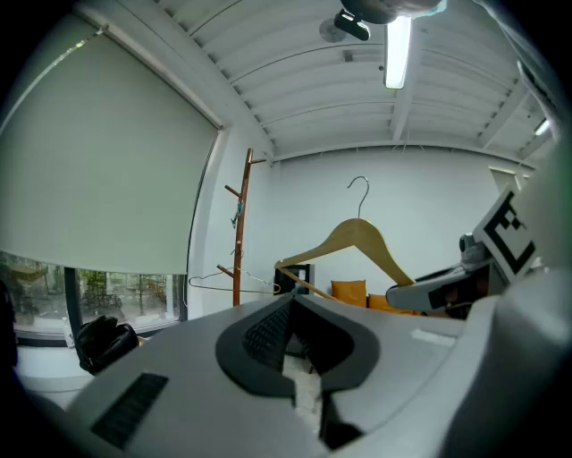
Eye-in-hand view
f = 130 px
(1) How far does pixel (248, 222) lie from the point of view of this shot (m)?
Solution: 1.589 m
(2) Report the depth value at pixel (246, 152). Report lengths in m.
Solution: 1.578 m
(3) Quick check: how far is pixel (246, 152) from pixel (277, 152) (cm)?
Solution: 79.6 cm
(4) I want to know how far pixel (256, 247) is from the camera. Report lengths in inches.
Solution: 67.8 in
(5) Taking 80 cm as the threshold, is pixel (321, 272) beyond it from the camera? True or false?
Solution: true
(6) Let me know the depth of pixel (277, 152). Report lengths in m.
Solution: 2.192 m
